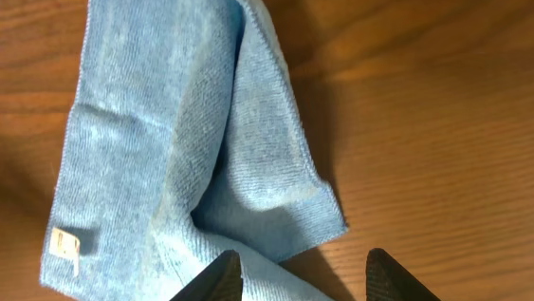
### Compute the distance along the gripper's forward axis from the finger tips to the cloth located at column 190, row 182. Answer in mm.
The forward distance from the fingertips along the tool axis to the cloth located at column 190, row 182 is 94 millimetres.

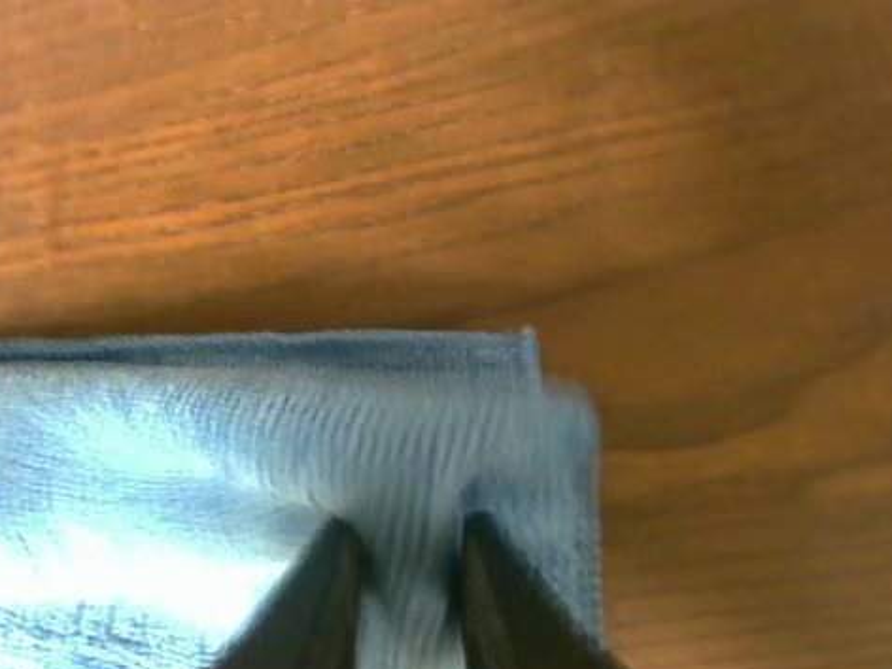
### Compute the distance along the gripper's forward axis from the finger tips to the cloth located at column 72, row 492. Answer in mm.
The forward distance from the fingertips along the tool axis to the cloth located at column 72, row 492 is 33 millimetres.

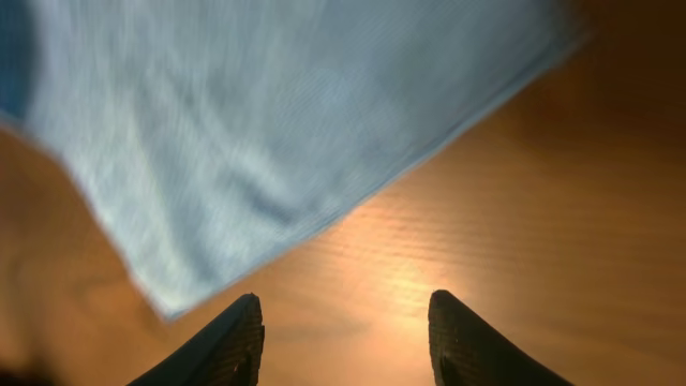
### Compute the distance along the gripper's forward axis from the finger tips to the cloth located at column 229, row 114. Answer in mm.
The forward distance from the fingertips along the tool axis to the cloth located at column 229, row 114 is 112 millimetres.

